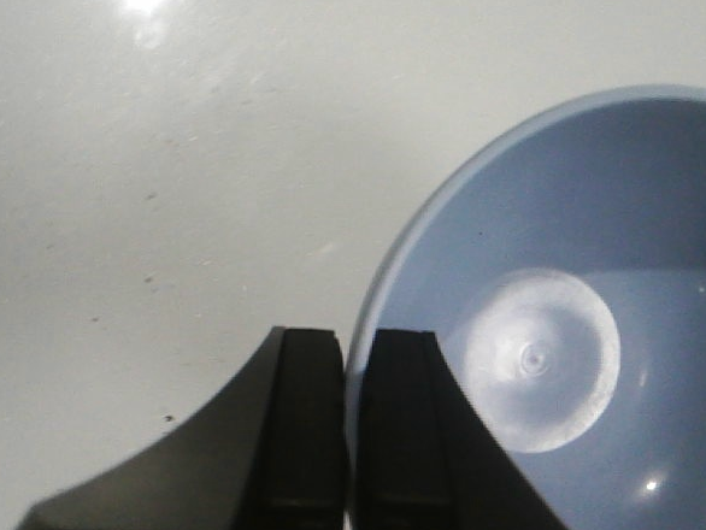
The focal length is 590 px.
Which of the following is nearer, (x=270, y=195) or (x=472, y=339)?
(x=472, y=339)

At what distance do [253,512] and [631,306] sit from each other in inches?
5.25

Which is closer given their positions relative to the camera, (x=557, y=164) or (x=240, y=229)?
(x=557, y=164)

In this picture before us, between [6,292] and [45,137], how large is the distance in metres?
0.062

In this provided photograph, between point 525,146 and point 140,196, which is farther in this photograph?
point 140,196

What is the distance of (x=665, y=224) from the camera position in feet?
0.506

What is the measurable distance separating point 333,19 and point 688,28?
0.172 meters

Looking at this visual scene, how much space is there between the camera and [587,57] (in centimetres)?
27.2

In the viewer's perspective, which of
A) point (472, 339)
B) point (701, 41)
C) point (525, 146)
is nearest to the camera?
point (525, 146)

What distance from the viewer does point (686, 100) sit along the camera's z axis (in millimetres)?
126

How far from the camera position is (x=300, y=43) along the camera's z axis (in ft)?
0.816

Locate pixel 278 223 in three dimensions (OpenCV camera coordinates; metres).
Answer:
(-0.031, -0.017, 0.244)

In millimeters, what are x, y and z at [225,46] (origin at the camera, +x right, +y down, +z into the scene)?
(-53, -91, 244)

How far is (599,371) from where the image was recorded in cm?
17.0

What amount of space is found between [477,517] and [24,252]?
0.709ft

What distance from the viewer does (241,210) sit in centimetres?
24.2

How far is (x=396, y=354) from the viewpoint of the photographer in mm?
107

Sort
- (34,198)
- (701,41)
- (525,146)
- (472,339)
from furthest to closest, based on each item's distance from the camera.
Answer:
(701,41) → (34,198) → (472,339) → (525,146)

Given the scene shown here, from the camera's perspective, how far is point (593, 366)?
6.68 inches

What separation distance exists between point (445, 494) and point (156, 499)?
3.4 cm

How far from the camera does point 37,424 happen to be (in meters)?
0.230

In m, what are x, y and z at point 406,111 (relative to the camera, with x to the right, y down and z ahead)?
(0.023, -0.067, 0.256)

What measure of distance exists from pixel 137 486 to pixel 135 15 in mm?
222
